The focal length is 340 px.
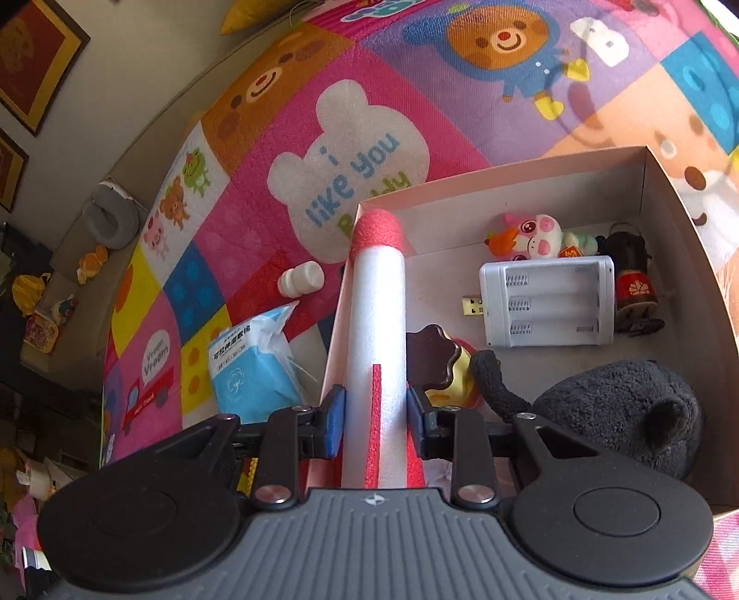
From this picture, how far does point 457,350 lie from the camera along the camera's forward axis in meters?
0.16

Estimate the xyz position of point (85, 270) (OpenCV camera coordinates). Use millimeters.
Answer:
(-1374, -195, 1195)

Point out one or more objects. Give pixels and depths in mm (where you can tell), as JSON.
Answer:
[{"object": "pig toy", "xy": [531, 236], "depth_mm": 185}, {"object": "white battery holder", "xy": [550, 305], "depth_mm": 165}, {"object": "small white bottle", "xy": [300, 279], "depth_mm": 284}, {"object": "pink box", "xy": [684, 222]}, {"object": "white foam rocket", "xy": [377, 300], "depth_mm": 146}, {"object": "blue wipes pack", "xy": [254, 369], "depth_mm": 227}]

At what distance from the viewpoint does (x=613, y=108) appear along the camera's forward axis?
186 millimetres

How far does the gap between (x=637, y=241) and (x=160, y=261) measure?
509 millimetres

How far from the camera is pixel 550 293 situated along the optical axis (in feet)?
0.53

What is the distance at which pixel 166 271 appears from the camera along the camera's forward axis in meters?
0.40

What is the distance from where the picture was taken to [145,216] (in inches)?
45.04

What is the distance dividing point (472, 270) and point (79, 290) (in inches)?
77.97

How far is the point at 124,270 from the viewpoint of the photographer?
1.02 meters

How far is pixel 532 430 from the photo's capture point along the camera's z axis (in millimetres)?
79

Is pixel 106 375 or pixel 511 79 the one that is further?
pixel 106 375

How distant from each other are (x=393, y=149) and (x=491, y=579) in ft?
0.93

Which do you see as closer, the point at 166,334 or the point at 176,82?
the point at 166,334

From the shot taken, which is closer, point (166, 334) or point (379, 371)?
point (379, 371)

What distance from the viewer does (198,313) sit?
1.234 ft

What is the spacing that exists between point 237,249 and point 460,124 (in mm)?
257

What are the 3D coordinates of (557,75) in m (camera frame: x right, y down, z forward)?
(0.141, -0.183, 0.191)
